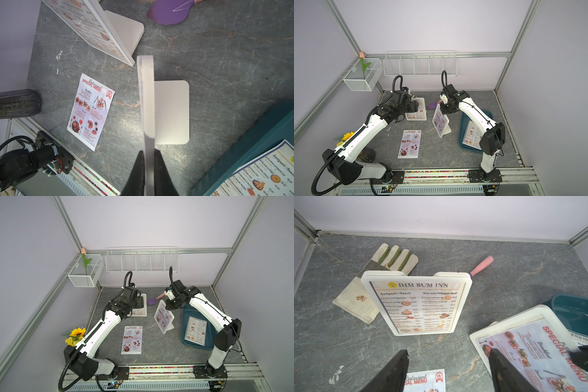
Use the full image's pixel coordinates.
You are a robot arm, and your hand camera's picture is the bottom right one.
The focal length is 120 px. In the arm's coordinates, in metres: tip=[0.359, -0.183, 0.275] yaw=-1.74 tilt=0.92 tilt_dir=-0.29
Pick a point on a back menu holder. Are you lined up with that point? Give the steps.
Back menu holder: pixel (417, 333)
Where the gripper would land, going straight down: (432, 350)
Error right in the image ≈ -0.046 m
Error up in the image ≈ 0.043 m
Image right, in the arm's axes = (cos(yaw), sin(yaw)) = (cos(-1.74), sin(-1.74)) = (-0.168, -0.986)
Image up, in the arm's axes = (-sin(yaw), cos(yaw)) = (0.986, -0.168)
Move = error right × image right + error up × image up = -0.046 × (-0.168, -0.986) + 0.043 × (0.986, -0.168) = (0.050, 0.038) m
Target = tip + move = (0.359, -0.183) + (0.050, 0.038) = (0.409, -0.145) m
Length of the move = √(0.050² + 0.038²) = 0.063 m
Lined up (within 0.02 m)? 0.063 ≥ 0.02, so no
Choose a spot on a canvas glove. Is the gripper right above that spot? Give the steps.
Canvas glove: pixel (361, 297)
Where the gripper would land, going straight down: (432, 350)
Error right in the image ≈ -0.223 m
Error up in the image ≈ 0.137 m
Image right, in the arm's axes = (cos(yaw), sin(yaw)) = (cos(-1.74), sin(-1.74)) = (-0.168, -0.986)
Image up, in the arm's axes = (-sin(yaw), cos(yaw)) = (0.986, -0.168)
Move = error right × image right + error up × image up = -0.223 × (-0.168, -0.986) + 0.137 × (0.986, -0.168) = (0.173, 0.197) m
Target = tip + move = (0.359, -0.183) + (0.173, 0.197) = (0.532, 0.014) m
Length of the move = √(0.173² + 0.197²) = 0.262 m
Lined up (within 0.02 m)? 0.262 ≥ 0.02, so no
